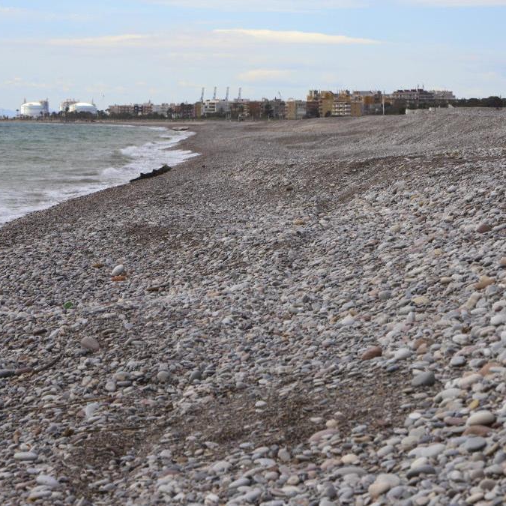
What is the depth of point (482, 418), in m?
5.445
